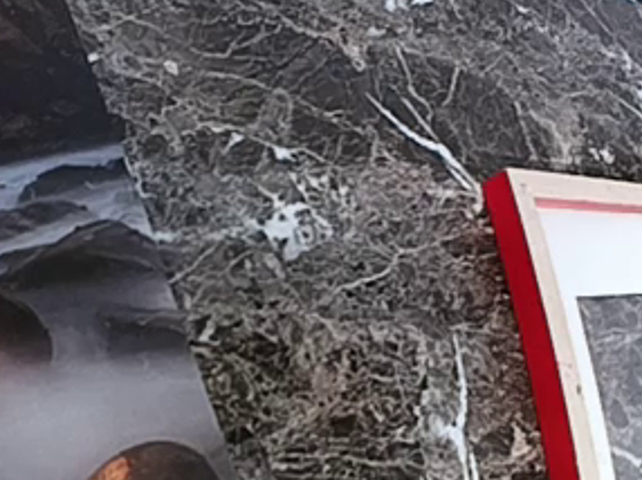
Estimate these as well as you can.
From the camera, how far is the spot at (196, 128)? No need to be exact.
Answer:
32 cm
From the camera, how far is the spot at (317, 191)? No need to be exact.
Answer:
34 cm
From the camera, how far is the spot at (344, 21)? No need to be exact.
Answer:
40 cm
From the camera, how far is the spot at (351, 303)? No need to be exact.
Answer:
33 cm
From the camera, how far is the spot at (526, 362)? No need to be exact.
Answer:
37 cm
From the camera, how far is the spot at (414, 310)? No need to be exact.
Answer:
34 cm
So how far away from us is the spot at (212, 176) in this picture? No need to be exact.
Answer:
31 cm
